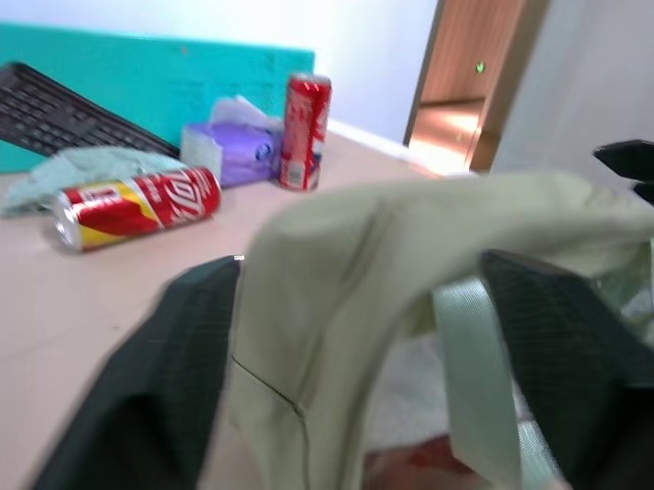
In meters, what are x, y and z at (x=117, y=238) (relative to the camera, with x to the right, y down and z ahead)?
(-0.184, -0.006, 0.352)

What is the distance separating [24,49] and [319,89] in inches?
12.30

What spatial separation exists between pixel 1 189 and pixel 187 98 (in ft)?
0.782

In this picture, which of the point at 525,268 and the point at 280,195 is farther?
the point at 280,195

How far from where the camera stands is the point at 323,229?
127 millimetres

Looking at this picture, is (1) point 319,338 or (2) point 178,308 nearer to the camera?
(2) point 178,308

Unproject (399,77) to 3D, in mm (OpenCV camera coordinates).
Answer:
(205, -474, 1124)

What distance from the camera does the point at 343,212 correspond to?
0.418ft

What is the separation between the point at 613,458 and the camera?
0.063 m

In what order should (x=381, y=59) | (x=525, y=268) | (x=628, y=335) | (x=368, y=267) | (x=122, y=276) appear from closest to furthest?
(x=628, y=335), (x=525, y=268), (x=368, y=267), (x=122, y=276), (x=381, y=59)

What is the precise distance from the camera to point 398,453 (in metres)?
0.155

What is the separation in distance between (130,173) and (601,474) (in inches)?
18.15

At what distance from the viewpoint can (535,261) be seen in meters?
0.088

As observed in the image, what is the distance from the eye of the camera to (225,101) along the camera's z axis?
47.2cm

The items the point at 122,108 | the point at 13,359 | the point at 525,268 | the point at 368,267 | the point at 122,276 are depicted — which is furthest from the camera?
the point at 122,108

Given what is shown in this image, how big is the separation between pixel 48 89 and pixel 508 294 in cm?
52.3

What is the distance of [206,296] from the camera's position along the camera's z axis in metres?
0.079

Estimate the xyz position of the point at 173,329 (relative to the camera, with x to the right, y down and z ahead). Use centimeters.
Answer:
(-2.6, 1.4, 6.7)

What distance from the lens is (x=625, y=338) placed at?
6.3cm

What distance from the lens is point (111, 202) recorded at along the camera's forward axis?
1.117 ft

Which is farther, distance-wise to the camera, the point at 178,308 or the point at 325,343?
the point at 325,343

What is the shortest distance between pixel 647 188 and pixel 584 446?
0.313 m

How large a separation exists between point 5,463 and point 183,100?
1.482ft
